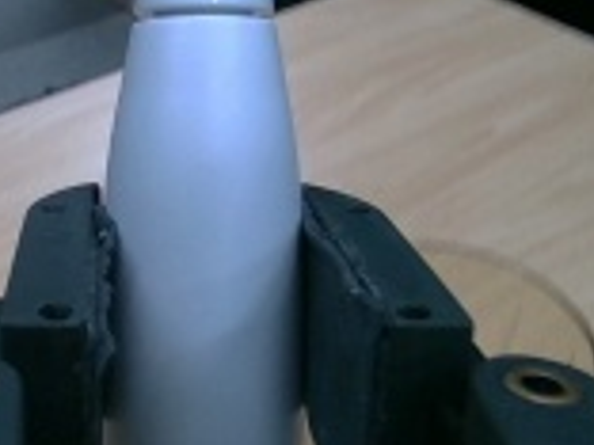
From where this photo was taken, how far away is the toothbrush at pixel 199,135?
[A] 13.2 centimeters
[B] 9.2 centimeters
[B] 9.2 centimeters
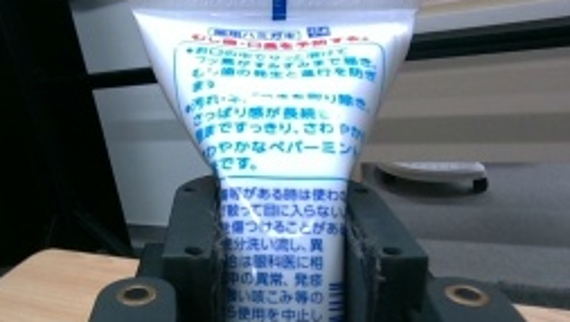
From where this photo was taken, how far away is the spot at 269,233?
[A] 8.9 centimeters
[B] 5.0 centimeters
[A] 8.9 centimeters
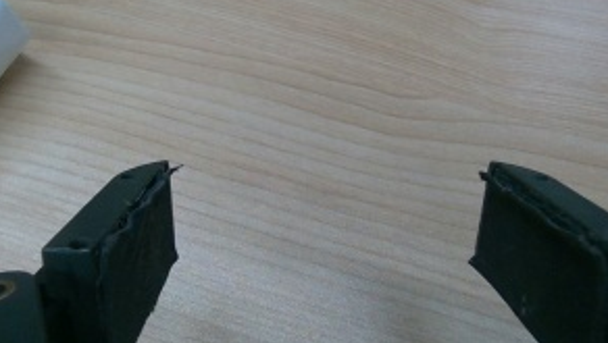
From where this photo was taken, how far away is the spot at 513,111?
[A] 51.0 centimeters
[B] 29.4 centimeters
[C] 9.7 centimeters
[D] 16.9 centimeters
[D] 16.9 centimeters
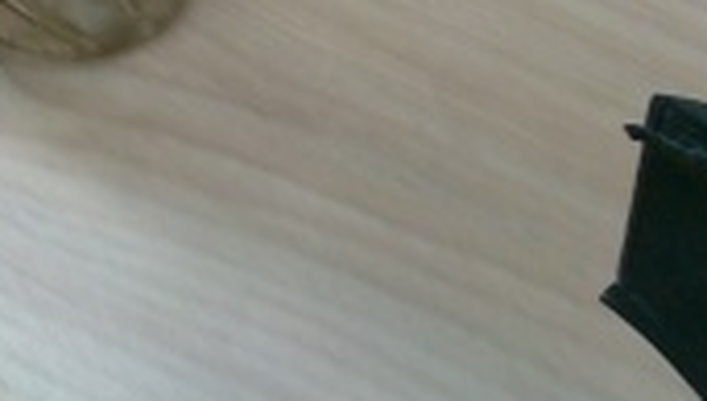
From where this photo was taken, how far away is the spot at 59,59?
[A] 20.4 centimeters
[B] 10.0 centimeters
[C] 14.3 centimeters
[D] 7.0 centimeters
[A] 20.4 centimeters
